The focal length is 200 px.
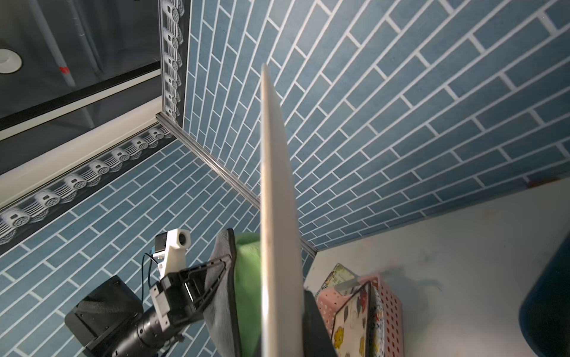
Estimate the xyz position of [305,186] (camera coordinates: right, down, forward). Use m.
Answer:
(0.068, 0.009, 0.770)

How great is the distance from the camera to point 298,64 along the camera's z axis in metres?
0.49

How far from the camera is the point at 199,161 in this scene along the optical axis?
2.995ft

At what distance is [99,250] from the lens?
2.083 ft

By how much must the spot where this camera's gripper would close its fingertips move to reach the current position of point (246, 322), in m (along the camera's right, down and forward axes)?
(-0.056, 0.123, 0.175)

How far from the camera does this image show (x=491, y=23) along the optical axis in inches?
11.98

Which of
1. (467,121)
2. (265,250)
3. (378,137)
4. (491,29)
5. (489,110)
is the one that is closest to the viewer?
(265,250)

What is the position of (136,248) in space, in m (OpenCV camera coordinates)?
(-0.519, 0.202, 0.683)

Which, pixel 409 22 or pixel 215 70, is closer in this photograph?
pixel 409 22

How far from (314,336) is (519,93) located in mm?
502

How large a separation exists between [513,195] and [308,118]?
0.48m

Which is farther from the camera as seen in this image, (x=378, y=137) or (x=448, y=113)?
(x=378, y=137)

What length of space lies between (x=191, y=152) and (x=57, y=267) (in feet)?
1.77

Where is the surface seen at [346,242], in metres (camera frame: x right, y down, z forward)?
(0.241, 0.218, 0.818)

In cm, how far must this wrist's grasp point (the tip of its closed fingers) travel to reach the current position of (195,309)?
24.9

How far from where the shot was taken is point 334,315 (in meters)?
0.56

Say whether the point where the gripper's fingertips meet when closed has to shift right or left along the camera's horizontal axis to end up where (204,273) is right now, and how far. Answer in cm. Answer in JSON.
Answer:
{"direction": "left", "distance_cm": 12.7}

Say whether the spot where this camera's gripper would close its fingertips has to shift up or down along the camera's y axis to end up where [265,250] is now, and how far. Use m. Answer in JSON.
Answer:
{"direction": "up", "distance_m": 0.030}

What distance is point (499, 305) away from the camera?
0.32 m

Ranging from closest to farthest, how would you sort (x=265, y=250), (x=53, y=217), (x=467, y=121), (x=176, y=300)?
(x=265, y=250) < (x=176, y=300) < (x=467, y=121) < (x=53, y=217)

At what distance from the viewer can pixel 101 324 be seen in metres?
0.28

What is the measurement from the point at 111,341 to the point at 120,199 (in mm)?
566

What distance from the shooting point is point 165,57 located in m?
0.68

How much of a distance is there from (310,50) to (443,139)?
349 mm

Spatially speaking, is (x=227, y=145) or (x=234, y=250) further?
(x=227, y=145)

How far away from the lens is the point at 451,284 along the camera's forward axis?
15.73 inches

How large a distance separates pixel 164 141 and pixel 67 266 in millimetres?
498
